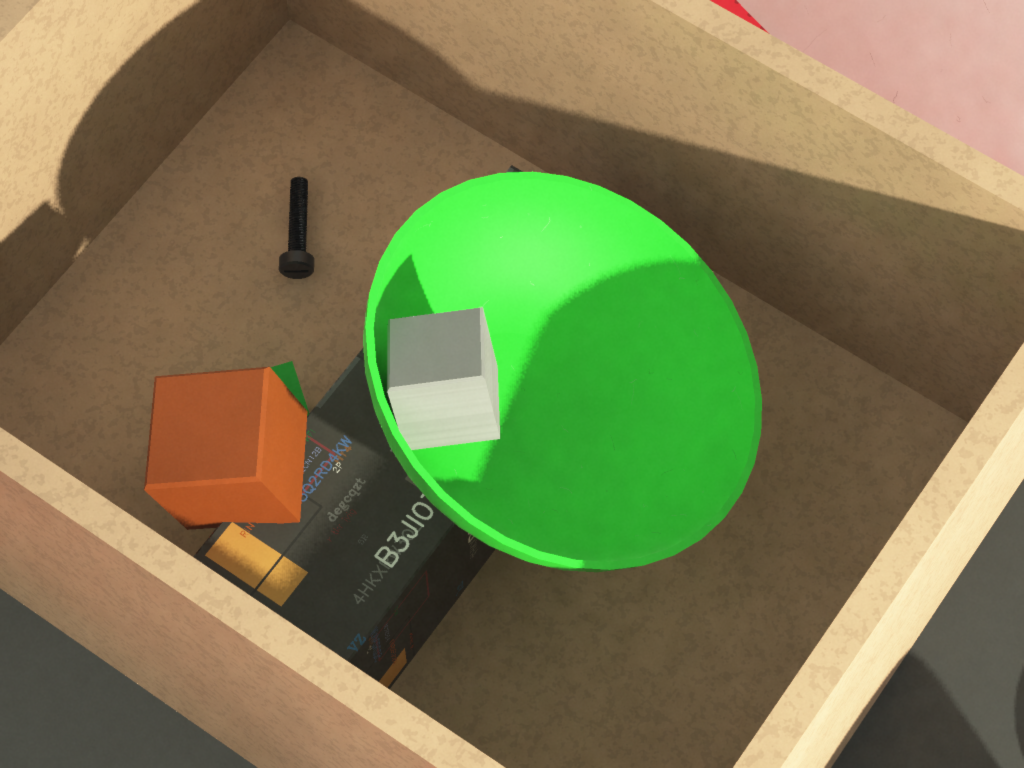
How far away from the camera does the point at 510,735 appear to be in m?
0.973

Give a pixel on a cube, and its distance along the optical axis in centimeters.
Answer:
(443, 378), 86.5 centimeters

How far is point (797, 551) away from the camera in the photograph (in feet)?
3.303

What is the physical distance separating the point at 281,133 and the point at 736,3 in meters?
0.868

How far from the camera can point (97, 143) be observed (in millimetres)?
1029

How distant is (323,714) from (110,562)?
0.299 ft

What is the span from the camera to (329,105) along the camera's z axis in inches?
43.46

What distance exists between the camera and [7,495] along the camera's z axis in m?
0.865

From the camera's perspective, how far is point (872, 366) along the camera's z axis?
3.425 ft

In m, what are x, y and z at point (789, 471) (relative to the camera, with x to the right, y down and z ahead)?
(0.115, 0.036, 1.023)

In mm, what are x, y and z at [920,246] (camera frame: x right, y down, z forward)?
(156, -53, 946)

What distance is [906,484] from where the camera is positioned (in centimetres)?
102.0

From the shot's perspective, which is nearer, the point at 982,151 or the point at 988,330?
the point at 988,330

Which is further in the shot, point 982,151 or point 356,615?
point 982,151

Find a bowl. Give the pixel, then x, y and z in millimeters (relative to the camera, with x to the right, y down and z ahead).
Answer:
(576, 372), at (25, -4, 955)

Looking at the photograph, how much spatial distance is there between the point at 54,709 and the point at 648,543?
0.254 m

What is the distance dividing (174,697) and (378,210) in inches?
9.49

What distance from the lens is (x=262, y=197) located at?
1083 millimetres
